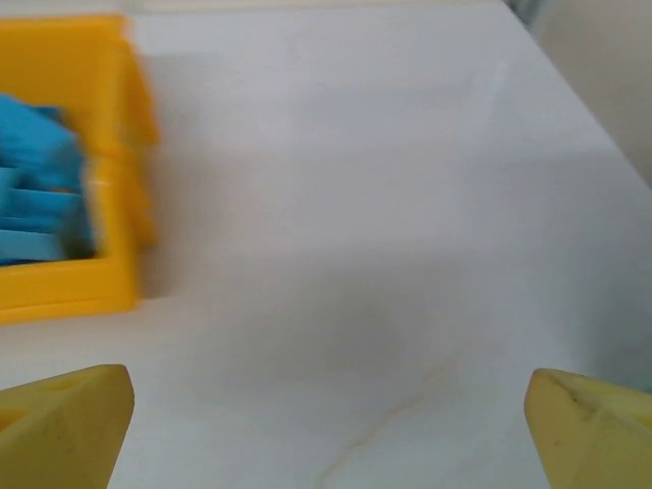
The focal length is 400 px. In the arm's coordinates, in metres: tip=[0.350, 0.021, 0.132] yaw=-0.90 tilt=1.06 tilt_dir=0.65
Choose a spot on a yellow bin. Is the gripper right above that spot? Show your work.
Yellow bin: at (73, 63)
Where the gripper would land: (316, 451)
Offset right in the image ≈ -0.160 m
Offset up in the image ≈ 0.209 m
Image right, in the arm's axes = (cos(yaw), sin(yaw)) = (cos(-0.90), sin(-0.90)) = (0.622, -0.783)
Image up, in the arm's axes = (-sin(yaw), cos(yaw)) = (0.783, 0.622)
Move = offset right × image right + offset up × image up = -0.160 × (0.622, -0.783) + 0.209 × (0.783, 0.622) = (0.064, 0.255) m
Goal = tip + move = (0.350, 0.021) + (0.064, 0.255) = (0.414, 0.276) m
Distance to move = √(0.064² + 0.255²) = 0.263 m
Lined up (within 0.02 m)? 0.263 ≥ 0.02, so no
